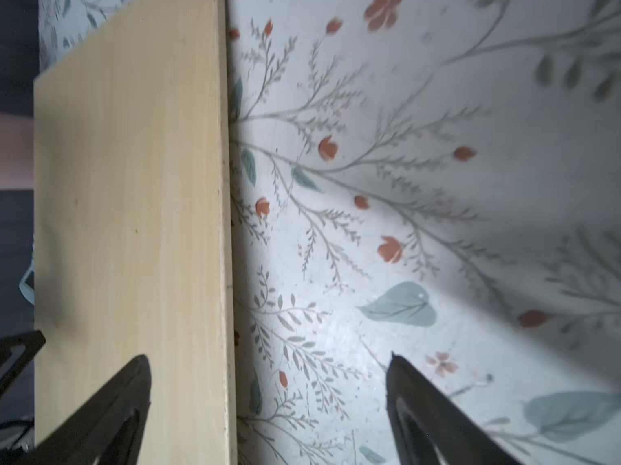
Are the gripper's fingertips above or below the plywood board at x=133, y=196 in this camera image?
Below.

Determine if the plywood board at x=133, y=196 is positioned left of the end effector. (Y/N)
Y.

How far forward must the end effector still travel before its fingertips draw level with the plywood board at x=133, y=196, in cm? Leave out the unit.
13.3

